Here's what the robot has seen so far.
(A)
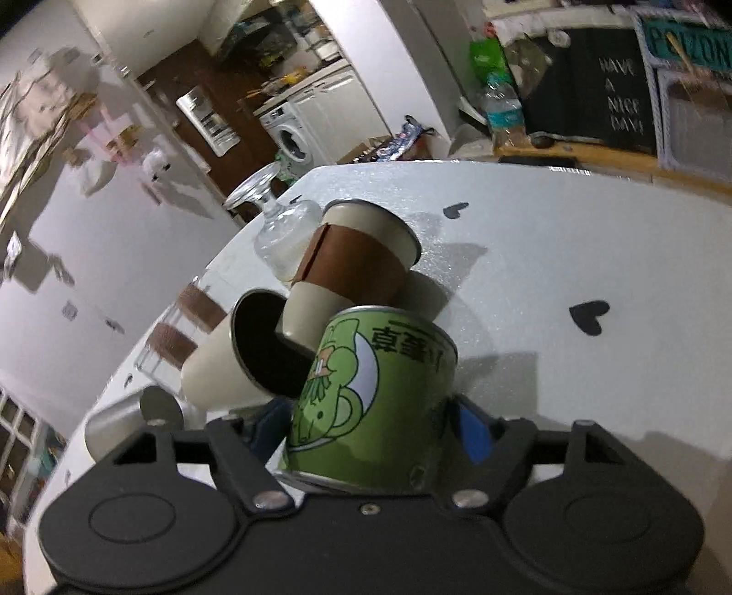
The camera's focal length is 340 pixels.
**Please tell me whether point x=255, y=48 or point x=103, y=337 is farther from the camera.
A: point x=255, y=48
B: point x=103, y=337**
A

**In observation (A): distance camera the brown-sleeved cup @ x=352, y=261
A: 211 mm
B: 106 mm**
A

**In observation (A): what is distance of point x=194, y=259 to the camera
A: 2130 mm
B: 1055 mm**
B

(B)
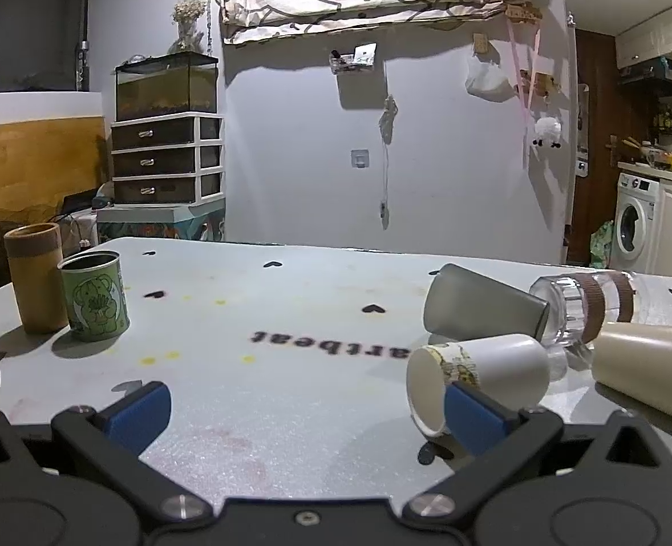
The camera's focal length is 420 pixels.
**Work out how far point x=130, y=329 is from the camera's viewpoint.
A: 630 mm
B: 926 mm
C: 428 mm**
C

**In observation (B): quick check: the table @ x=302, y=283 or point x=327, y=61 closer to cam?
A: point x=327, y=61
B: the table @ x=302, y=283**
B

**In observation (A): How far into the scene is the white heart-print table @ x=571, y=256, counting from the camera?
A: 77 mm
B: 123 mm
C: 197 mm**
C

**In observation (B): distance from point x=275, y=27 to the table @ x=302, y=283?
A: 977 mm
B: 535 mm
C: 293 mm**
A

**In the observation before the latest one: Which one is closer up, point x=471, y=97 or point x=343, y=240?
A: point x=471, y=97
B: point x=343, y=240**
B

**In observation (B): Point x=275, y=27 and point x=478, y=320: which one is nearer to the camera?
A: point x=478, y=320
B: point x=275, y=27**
A

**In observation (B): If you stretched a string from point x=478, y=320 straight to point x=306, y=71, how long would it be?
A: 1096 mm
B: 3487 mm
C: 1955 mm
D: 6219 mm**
A

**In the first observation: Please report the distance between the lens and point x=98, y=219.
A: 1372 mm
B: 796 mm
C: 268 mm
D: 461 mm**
B

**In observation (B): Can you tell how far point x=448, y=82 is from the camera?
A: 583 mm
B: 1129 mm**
B

